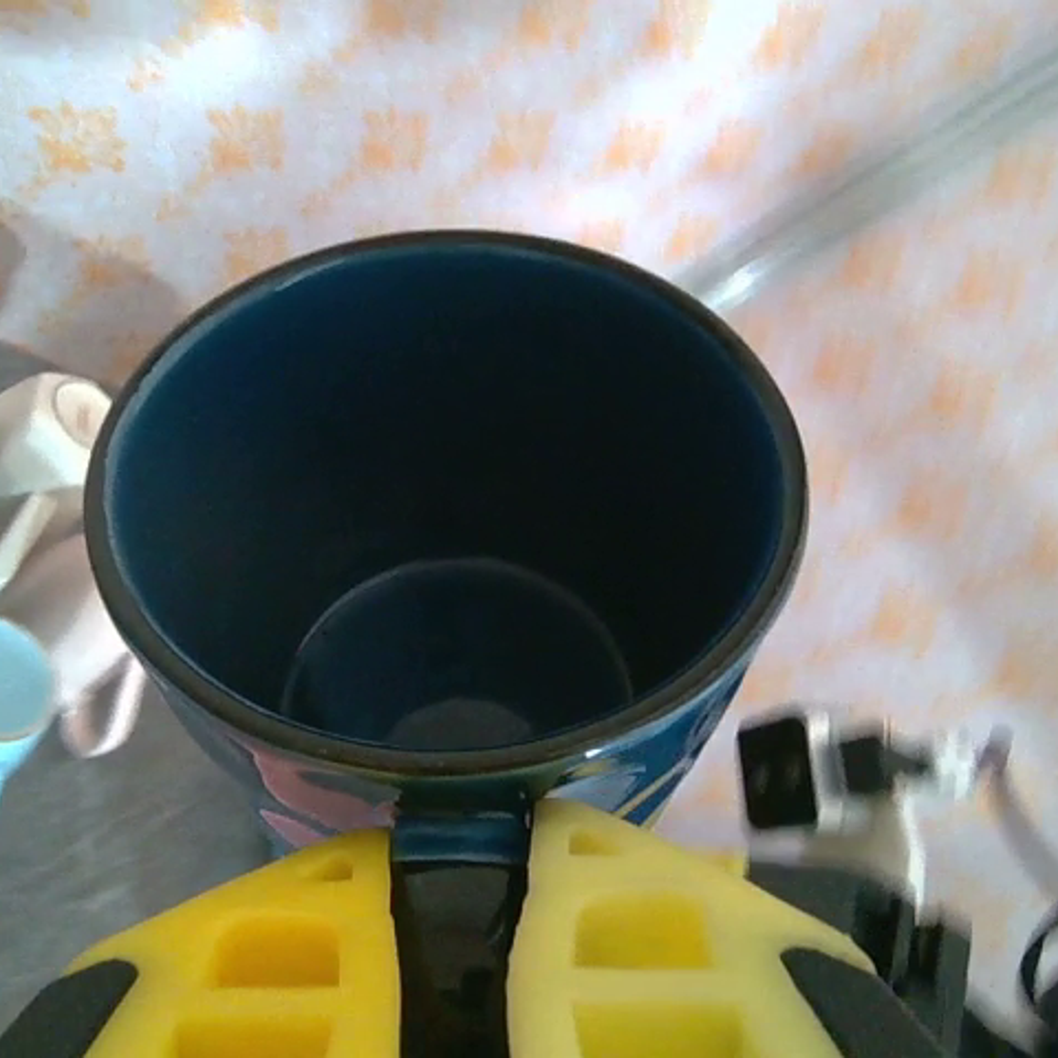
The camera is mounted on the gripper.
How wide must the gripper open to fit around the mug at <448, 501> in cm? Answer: 8.6
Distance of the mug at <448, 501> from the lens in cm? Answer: 17.1
